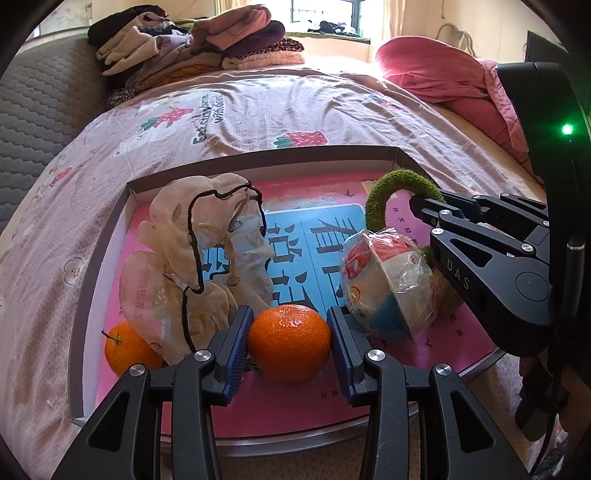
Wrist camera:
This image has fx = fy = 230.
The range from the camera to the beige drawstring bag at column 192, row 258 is 9.9 centimetres.
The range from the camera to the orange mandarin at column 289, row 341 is 9.2 centimetres.
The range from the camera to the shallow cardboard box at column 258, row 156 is 20.7 centimetres.
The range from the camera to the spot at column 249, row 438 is 9.2 centimetres.
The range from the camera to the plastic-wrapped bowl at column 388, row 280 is 9.7 centimetres.
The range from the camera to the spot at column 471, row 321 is 12.5 centimetres.
